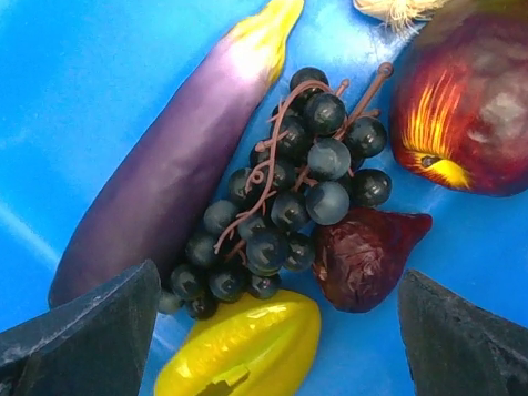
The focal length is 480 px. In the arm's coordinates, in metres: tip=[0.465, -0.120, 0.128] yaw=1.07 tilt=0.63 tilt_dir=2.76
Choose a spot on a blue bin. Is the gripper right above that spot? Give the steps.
Blue bin: pixel (11, 53)
Where the gripper would land: (291, 224)
Gap right in the picture ≈ -0.152 m
Gap up in the picture ≈ 0.078 m
Picture right, in the arm's axes = (cos(yaw), sin(yaw)) = (cos(1.07), sin(1.07)) = (0.480, 0.877)
Picture up, in the arm's axes = (-sin(yaw), cos(yaw)) = (-0.877, 0.480)
Move = gap right · picture right + gap up · picture up = -0.152 · (0.480, 0.877) + 0.078 · (-0.877, 0.480) = (-0.141, -0.096) m
New position = tip + move = (0.465, -0.120) + (-0.141, -0.096) = (0.324, -0.216) m
Distance to move = √((-0.141)² + (-0.096)²) = 0.171 m
Lined up (within 0.02 m)? 0.171 ≥ 0.02, so no
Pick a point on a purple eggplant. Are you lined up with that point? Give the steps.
Purple eggplant: pixel (139, 222)
Where the gripper would land: (291, 224)
Gap right in the picture ≈ -0.071 m
Gap up in the picture ≈ -0.002 m
Picture right, in the arm's axes = (cos(yaw), sin(yaw)) = (cos(1.07), sin(1.07)) = (0.480, 0.877)
Picture up, in the arm's axes = (-sin(yaw), cos(yaw)) = (-0.877, 0.480)
Move = gap right · picture right + gap up · picture up = -0.071 · (0.480, 0.877) + (-0.002) · (-0.877, 0.480) = (-0.032, -0.063) m
New position = tip + move = (0.465, -0.120) + (-0.032, -0.063) = (0.433, -0.183) m
Distance to move = √((-0.032)² + (-0.063)²) = 0.071 m
Lined up (within 0.02 m)? 0.071 ≥ 0.02, so no
